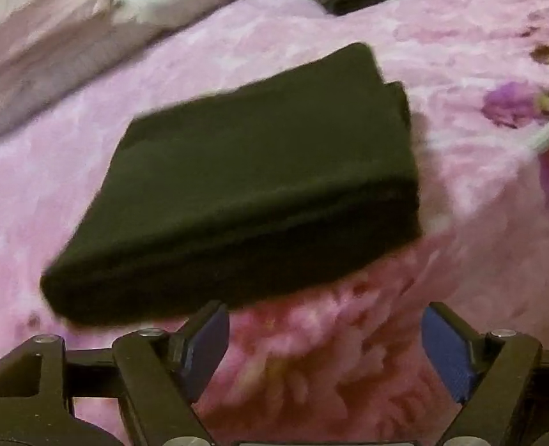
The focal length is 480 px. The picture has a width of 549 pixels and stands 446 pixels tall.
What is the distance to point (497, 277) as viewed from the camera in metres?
0.35

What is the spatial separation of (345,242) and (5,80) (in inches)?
33.24

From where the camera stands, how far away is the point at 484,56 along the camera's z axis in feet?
1.48

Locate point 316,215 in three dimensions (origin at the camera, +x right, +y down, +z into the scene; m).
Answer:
(0.025, -0.004, 0.285)

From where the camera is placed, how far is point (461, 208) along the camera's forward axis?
0.32 m

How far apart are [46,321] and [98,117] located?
1.514ft

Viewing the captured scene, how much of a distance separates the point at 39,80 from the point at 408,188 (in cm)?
84.1

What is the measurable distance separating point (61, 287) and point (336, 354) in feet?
0.69

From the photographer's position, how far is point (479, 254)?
0.33 meters

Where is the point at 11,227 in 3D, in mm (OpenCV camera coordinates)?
(-354, 10, 562)

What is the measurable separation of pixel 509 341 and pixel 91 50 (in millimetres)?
968

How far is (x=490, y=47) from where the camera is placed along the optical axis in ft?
1.53

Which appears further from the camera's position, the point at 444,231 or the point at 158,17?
the point at 158,17

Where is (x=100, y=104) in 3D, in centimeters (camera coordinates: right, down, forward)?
(-31.6, -20.6, 78.7)

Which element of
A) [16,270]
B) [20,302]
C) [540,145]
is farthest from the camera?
[16,270]

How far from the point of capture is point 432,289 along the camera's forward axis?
1.056 ft

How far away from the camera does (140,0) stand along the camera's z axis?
896 mm

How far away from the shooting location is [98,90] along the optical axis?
2.770 ft

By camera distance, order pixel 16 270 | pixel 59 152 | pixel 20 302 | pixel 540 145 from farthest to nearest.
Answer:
pixel 59 152 > pixel 16 270 > pixel 20 302 > pixel 540 145

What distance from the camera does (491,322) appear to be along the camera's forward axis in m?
0.37

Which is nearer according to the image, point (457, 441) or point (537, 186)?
point (457, 441)

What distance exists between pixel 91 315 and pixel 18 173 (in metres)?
0.48
